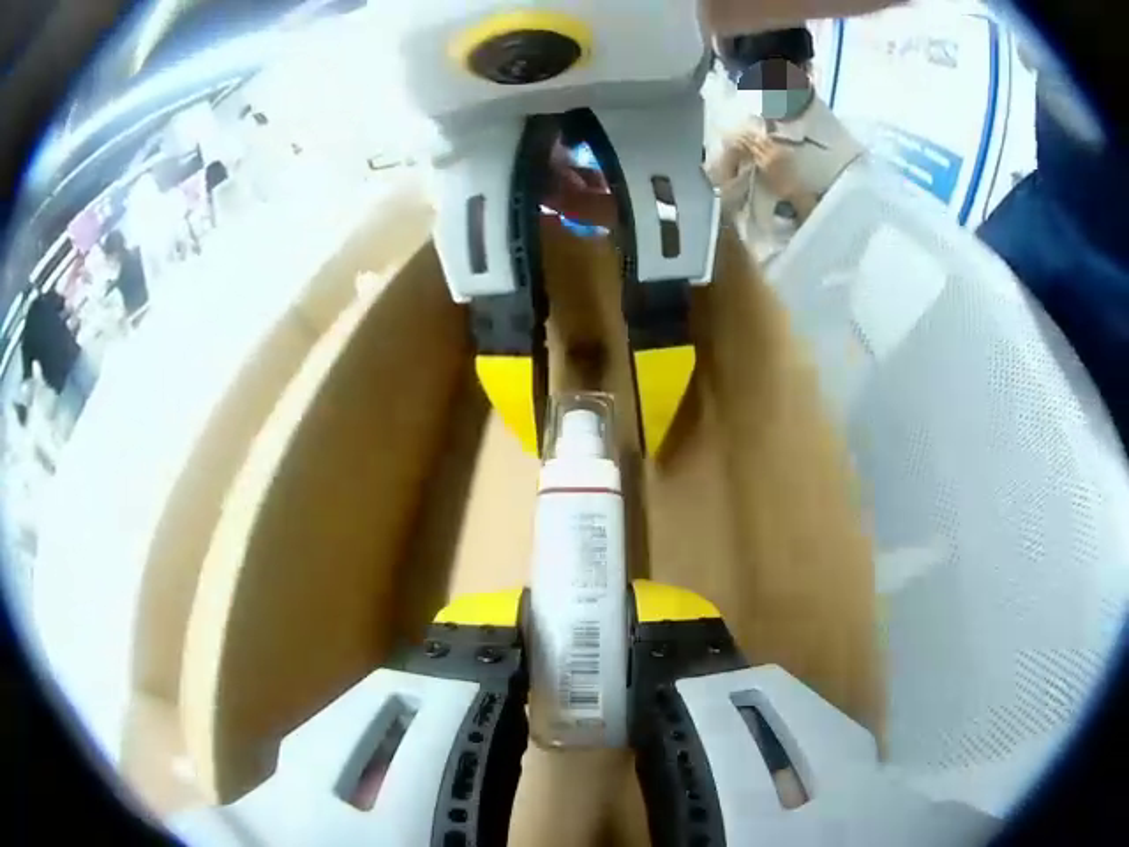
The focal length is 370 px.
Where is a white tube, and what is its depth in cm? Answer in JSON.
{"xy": [581, 581], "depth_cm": 10.0}
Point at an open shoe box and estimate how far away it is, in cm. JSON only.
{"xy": [316, 530], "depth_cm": 9.2}
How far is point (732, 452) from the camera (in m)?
0.17
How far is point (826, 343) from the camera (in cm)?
23.1
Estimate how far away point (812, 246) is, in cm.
24.3
